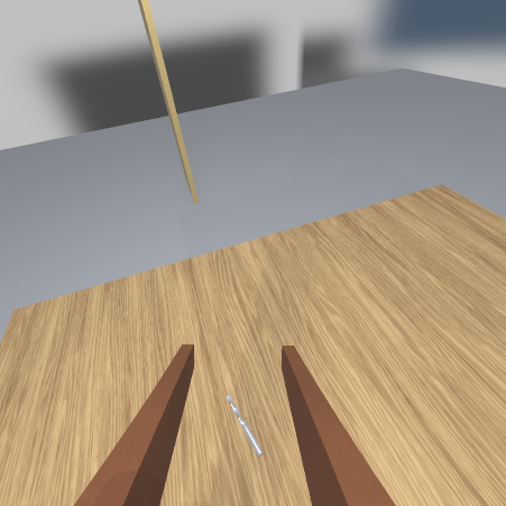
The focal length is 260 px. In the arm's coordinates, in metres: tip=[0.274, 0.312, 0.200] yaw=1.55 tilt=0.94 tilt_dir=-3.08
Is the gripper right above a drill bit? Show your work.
Drill bit: at (246, 428)
Going straight down, the gripper lands at: (259, 443)
Offset right in the picture ≈ -0.014 m
Offset up in the picture ≈ 0.013 m
Picture right, in the arm's axes = (cos(yaw), sin(yaw)) = (cos(1.55), sin(1.55)) = (0.021, 1.000)
Picture up, in the arm's axes = (-sin(yaw), cos(yaw)) = (-1.000, 0.021)
Move = offset right · picture right + offset up · picture up = -0.014 · (0.021, 1.000) + 0.013 · (-1.000, 0.021) = (-0.013, -0.014) m
New position = tip + move = (0.274, 0.312) + (-0.013, -0.014) = (0.261, 0.298) m
Length of the move = √((-0.013)² + (-0.014)²) = 0.019 m
Lined up (within 0.02 m)? 0.019 < 0.02, so yes
